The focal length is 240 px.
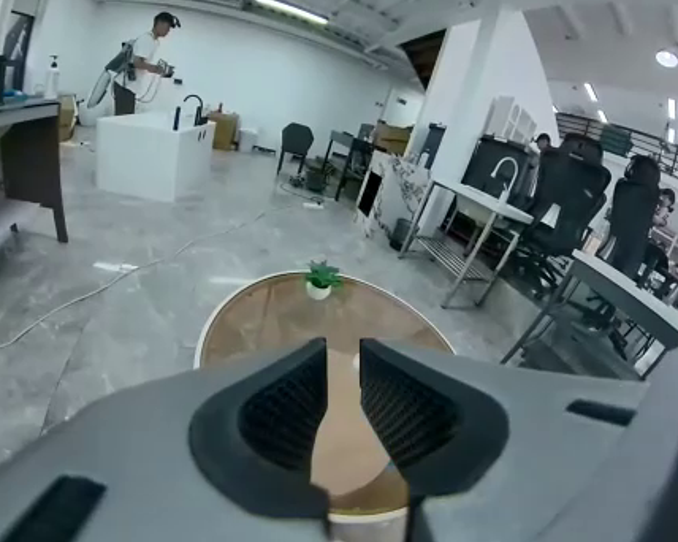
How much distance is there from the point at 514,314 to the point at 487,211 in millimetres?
768

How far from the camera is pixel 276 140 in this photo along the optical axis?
405.5cm

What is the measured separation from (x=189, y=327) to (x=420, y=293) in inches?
54.91

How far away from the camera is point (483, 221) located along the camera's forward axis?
1384mm

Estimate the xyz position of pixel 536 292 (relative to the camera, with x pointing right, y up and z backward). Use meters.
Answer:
(1.408, -0.209, -1.457)

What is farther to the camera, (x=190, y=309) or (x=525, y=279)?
(x=525, y=279)

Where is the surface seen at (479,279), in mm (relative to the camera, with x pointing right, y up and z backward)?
(1012, -91, -1607)

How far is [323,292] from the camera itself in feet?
1.916

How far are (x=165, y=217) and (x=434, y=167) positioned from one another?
7.348 ft

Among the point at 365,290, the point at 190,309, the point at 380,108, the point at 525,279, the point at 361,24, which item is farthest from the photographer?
the point at 380,108

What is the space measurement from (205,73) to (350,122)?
2.961 meters

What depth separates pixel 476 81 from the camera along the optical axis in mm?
1455

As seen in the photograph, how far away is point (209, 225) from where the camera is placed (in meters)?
1.490

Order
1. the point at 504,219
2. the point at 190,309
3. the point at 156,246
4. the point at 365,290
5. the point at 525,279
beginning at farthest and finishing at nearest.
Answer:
1. the point at 525,279
2. the point at 504,219
3. the point at 156,246
4. the point at 190,309
5. the point at 365,290

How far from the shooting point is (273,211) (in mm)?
2022

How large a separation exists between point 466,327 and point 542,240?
77.9 centimetres

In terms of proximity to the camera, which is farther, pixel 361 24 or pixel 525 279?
pixel 361 24

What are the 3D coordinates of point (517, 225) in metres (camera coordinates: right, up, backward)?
(1.255, 0.272, -1.432)

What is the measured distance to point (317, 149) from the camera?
14.497 feet

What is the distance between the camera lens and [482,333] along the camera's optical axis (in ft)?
4.739

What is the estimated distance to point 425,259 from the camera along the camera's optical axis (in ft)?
7.121

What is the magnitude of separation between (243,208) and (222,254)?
72.8cm

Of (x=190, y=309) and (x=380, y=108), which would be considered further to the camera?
(x=380, y=108)
